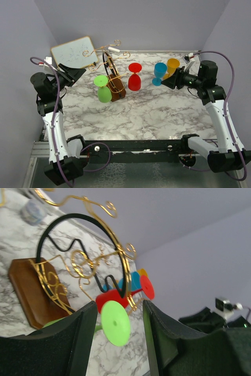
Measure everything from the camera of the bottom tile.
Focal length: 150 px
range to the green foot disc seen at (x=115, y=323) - 252 mm
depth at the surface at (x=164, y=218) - 804 mm
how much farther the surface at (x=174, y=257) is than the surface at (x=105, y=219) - 279 mm
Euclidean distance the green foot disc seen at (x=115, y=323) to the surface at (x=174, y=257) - 860 mm
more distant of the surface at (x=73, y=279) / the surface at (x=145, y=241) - the surface at (x=145, y=241)
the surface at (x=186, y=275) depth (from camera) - 948 mm
